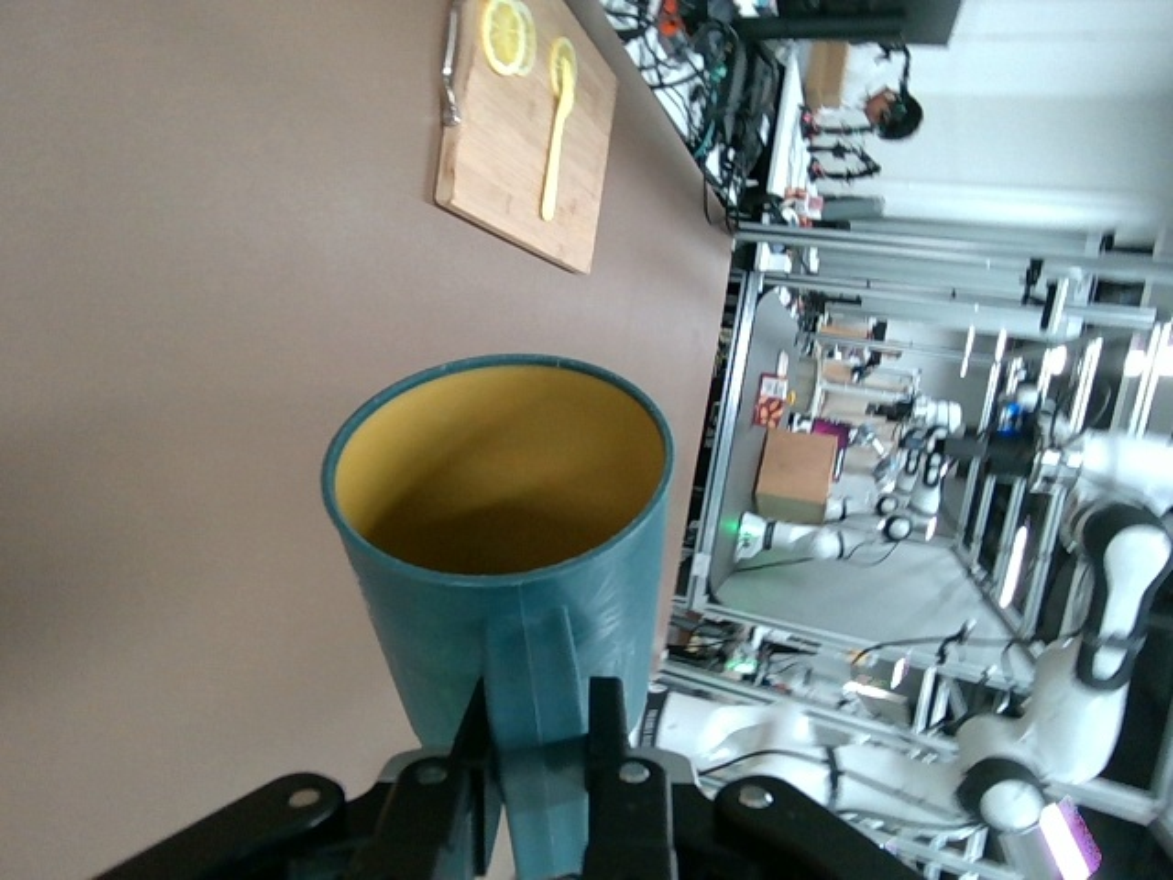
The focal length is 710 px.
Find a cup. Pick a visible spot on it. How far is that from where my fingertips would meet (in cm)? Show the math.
Where the fingertips would meet: pixel (547, 716), depth ~ 16.4 cm
Cup: pixel (495, 486), depth ~ 21.8 cm
Forward = object depth - fingertip depth = 21.8 - 16.4 = 5.4 cm
Right of the fingertips ~ -1.9 cm
Down from the fingertips ~ -5.0 cm
Total distance = sqrt(forward**2 + right**2 + down**2) = sqrt(5.4**2 + (-1.9)**2 + (-5.0)**2) = 7.6 cm
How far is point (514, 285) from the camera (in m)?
0.742
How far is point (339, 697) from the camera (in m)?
0.583
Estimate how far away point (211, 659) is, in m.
0.446
